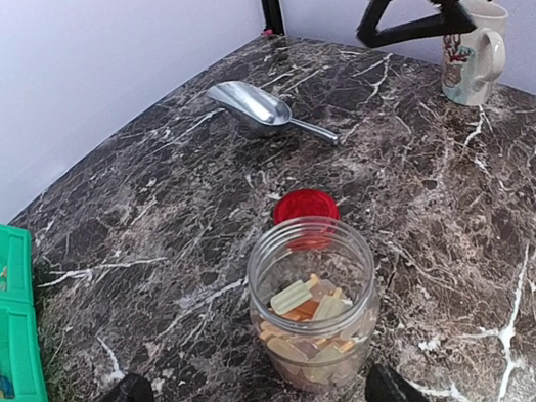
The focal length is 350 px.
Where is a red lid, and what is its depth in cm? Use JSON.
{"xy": [307, 202], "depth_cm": 35.0}
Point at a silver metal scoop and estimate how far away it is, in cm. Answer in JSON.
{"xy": [259, 109], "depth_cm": 42.1}
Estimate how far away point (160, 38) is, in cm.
57.5
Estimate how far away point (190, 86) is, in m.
0.602
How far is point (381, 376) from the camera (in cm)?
8.1
